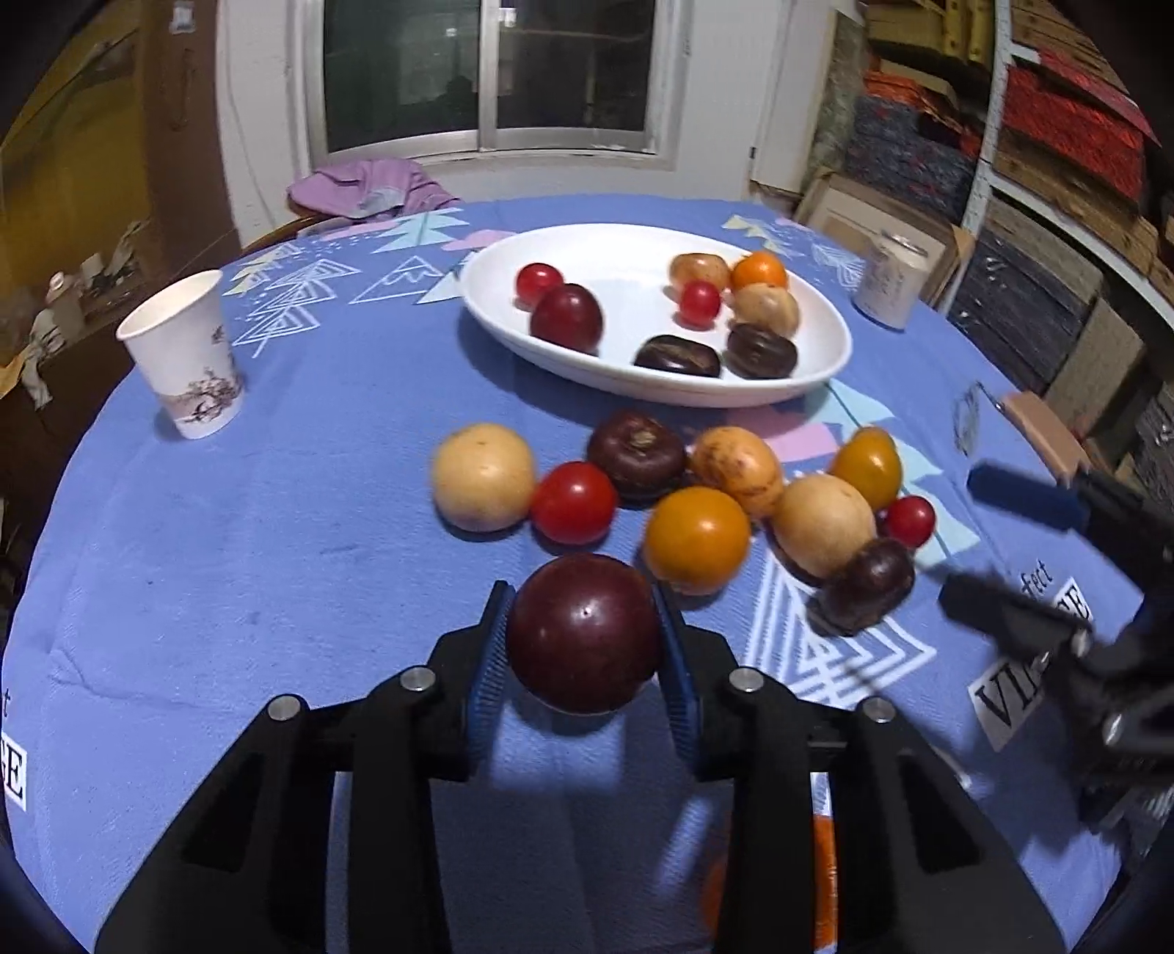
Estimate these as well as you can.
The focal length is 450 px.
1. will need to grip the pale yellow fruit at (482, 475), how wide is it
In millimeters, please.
About 39 millimeters.
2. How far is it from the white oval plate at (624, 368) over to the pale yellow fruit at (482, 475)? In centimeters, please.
About 7 centimeters.
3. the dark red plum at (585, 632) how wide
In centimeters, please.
About 4 centimeters.
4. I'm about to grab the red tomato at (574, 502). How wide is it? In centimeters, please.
About 3 centimeters.
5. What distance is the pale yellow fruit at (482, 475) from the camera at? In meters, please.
About 0.16 meters.
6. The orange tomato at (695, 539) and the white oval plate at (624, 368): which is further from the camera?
The white oval plate.
